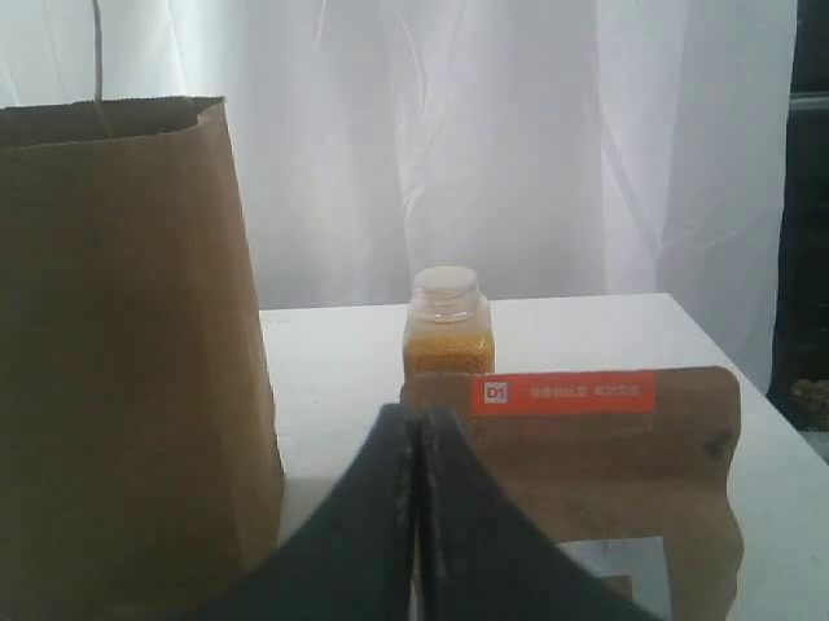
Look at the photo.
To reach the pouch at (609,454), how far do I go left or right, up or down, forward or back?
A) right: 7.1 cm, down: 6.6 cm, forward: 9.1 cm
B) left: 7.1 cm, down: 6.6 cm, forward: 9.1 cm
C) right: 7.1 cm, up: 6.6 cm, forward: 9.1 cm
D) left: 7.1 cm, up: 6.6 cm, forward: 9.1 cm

A) right: 7.1 cm, down: 6.6 cm, forward: 9.1 cm

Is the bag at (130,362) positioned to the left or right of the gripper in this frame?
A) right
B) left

B) left

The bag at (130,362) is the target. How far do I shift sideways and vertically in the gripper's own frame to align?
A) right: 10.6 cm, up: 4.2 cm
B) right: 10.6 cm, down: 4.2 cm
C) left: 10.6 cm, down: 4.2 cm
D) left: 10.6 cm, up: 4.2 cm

C) left: 10.6 cm, down: 4.2 cm

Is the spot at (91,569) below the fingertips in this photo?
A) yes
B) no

A) yes

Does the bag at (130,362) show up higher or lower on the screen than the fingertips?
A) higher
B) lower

A) higher

